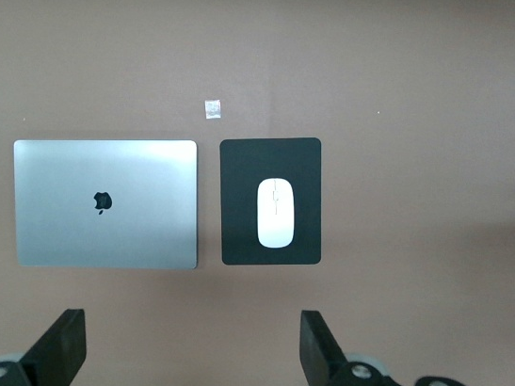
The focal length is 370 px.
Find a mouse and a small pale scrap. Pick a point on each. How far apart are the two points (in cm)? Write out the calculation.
Mouse: pixel (275, 191), depth ≈ 59.5 cm
Small pale scrap: pixel (212, 105), depth ≈ 58.8 cm
Gap across the image ≈ 17.2 cm
Depth gap = 59.5 - 58.8 = 0.7 cm
Total distance = √(gap across the image² + depth gap²) = √(17.2² + 0.7²) = 17.2 cm
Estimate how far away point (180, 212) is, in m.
0.59
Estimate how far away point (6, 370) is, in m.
0.11
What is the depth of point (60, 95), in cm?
59.7
